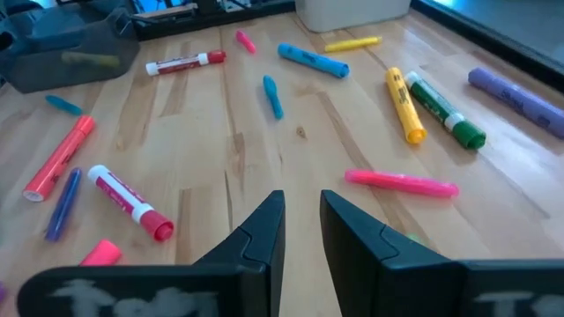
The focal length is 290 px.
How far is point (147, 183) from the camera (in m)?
0.280
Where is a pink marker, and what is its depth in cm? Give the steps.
Position in the image: (401, 183)
Edge pixels: (345, 173), (458, 192)
Apparent size = sqrt((458 - 345)^2 + (192 - 173)^2) = 115 px
True size: about 9.0 cm
Depth = focal length * true size / apparent size = 290 * 9.0 / 115 = 22.7 cm
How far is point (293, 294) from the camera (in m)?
0.192
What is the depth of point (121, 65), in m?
0.450
